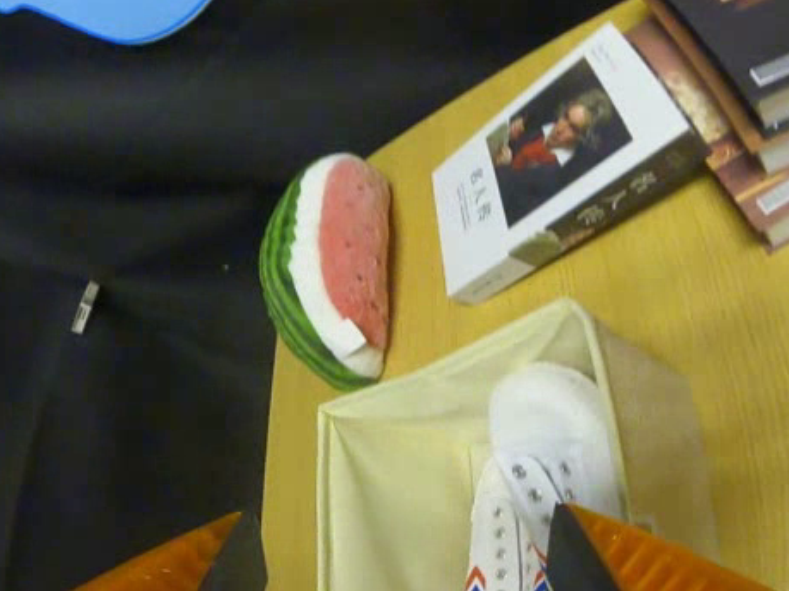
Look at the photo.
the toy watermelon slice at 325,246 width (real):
14.4 cm
